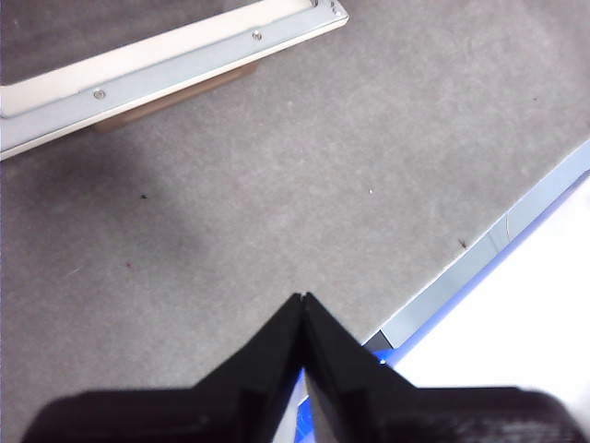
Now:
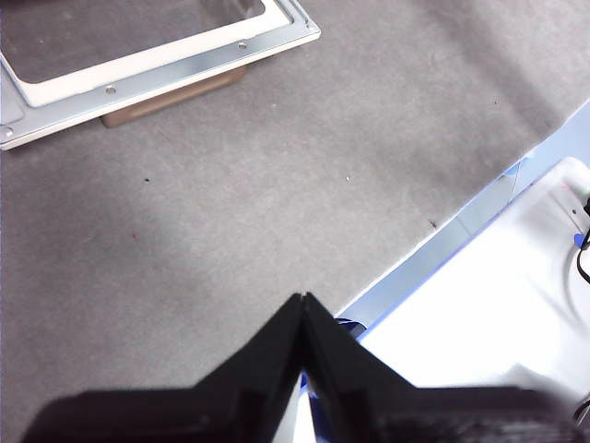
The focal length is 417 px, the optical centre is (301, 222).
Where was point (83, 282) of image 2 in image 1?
[70, 323]
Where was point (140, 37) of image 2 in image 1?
[135, 17]
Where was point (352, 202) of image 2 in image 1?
[375, 219]
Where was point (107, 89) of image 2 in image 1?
[95, 93]
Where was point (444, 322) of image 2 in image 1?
[470, 356]
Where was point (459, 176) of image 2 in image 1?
[492, 187]
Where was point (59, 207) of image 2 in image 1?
[41, 232]
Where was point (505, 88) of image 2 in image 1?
[546, 81]
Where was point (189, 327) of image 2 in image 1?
[192, 372]
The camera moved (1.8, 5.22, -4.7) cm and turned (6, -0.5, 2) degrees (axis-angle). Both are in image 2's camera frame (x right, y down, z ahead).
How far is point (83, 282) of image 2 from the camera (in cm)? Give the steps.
Same point in image 1: (70, 323)
Lens distortion: small
Without the rotation = (70, 323) rotated by (-6, 0.5, -2) degrees = (72, 378)
Shift in y = 378 - 282 = 96 px
Pixels from centre = 378 - 222 = 156 px
Depth = (focal length * move down - pixels from centre * move ahead) / shift = (417 * 5.22 - 156 * (-4.7)) / 96 = (2176.74 - (-733.2)) / 96 = 2909.94 / 96 = 30.3 cm
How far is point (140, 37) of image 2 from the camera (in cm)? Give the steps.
Same point in image 1: (135, 17)
Lens distortion: small
Without the rotation = (135, 17) rotated by (-6, 0.5, -2) degrees = (140, 75)
Shift in y = 75 - 37 = 38 px
Pixels from centre = 75 - 222 = -147 px
Depth = (focal length * move down - pixels from centre * move ahead) / shift = (417 * 5.22 - (-147) * (-4.7)) / 38 = (2176.74 - 690.9) / 38 = 1485.84 / 38 = 39.1 cm
